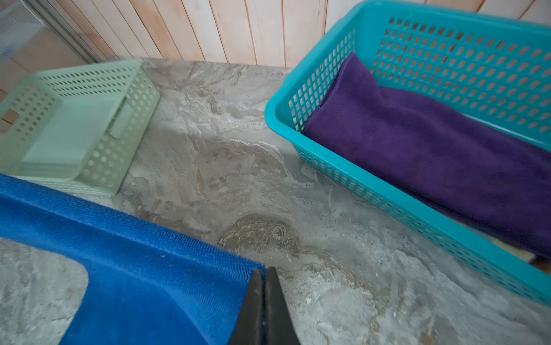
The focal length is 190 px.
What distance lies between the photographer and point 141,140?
0.403 meters

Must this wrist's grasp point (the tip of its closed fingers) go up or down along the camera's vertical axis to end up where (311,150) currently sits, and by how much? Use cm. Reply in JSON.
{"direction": "up", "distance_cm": 6.9}

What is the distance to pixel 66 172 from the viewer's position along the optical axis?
1.323ft

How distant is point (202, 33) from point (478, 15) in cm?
45.7

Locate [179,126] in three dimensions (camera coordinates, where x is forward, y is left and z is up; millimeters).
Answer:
(399, 172, 83)

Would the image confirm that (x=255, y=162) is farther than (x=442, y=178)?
Yes

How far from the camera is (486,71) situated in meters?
0.249

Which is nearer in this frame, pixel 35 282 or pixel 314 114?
pixel 314 114

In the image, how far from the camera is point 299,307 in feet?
0.754

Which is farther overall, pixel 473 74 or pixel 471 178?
pixel 473 74

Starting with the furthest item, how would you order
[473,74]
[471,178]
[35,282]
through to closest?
[35,282] > [473,74] > [471,178]

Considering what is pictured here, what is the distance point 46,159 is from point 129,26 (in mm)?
353

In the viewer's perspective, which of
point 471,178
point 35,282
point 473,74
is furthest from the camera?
point 35,282

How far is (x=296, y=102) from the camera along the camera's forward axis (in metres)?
0.261

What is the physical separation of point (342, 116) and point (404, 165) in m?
0.098

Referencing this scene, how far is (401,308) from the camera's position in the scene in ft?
0.696

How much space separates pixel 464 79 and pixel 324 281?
32.1 centimetres

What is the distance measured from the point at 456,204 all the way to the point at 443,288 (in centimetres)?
9.1

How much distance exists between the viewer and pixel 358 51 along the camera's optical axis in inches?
12.55

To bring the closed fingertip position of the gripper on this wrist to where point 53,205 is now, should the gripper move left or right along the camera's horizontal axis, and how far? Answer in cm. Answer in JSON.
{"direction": "left", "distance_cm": 13.7}

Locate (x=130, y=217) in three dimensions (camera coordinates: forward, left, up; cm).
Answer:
(12.1, 8.3, -2.8)

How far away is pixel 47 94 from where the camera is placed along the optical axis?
19.23 inches

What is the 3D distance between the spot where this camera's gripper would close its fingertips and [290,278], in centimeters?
17.4

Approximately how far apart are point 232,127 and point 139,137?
0.195 metres

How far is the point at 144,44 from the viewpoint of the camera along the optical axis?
1.679ft

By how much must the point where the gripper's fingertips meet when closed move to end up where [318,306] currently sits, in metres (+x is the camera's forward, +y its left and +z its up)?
(0.133, -0.066, -0.101)

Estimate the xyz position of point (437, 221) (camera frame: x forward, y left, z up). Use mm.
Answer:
(150, -136, -38)
